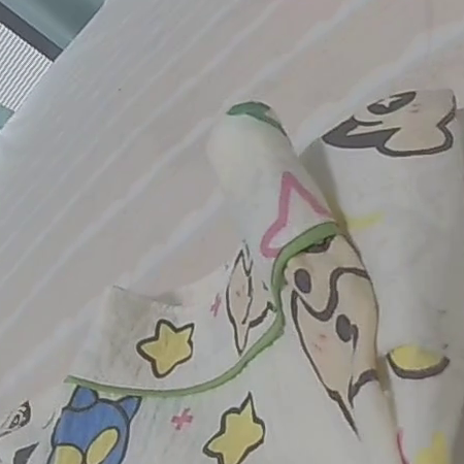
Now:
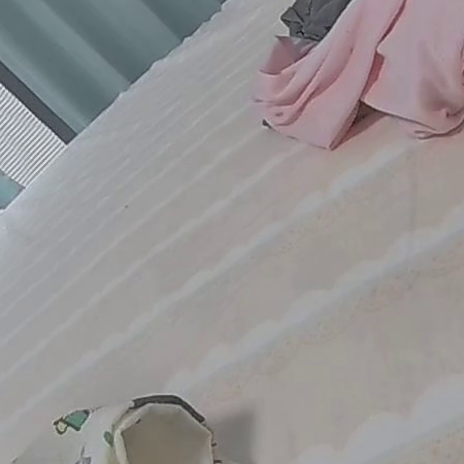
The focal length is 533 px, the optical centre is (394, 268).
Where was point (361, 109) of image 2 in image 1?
out of view
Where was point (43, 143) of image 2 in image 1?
[33, 64]
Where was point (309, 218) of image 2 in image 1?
[316, 43]
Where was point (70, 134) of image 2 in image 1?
[58, 50]
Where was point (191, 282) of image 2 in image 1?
[192, 132]
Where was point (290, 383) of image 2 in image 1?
hidden
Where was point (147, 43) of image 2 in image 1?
out of view
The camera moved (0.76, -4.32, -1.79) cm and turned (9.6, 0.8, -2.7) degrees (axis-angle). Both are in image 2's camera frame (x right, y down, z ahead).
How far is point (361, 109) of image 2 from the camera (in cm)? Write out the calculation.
In image 1: out of view, so can't triangulate
Depth ≈ 32.6 cm
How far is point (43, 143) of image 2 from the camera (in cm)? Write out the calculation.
In image 1: (33, 64)
Lens distortion: too large to triangulate
Depth ≈ 158.3 cm
